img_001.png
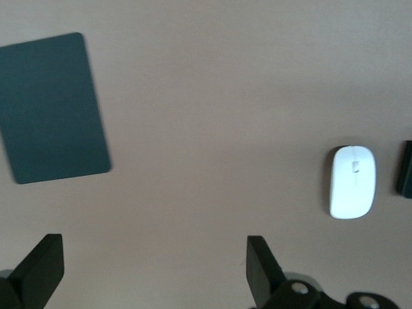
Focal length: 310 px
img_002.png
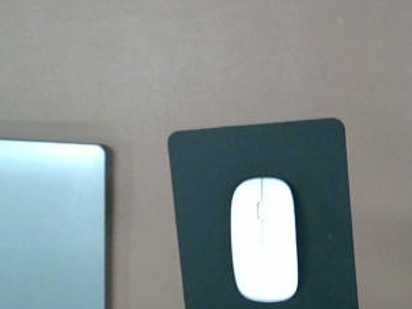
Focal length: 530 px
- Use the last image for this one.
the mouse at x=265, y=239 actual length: 11.3 cm
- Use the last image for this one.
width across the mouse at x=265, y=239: 5.7 cm
